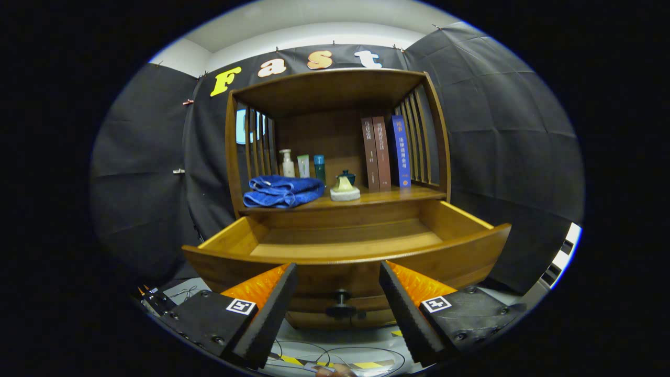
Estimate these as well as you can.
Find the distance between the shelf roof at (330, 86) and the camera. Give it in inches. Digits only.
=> 17.3
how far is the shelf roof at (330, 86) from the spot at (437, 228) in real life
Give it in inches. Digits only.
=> 22.4
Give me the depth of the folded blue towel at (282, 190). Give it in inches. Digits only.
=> 16.2
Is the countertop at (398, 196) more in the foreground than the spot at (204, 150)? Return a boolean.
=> true
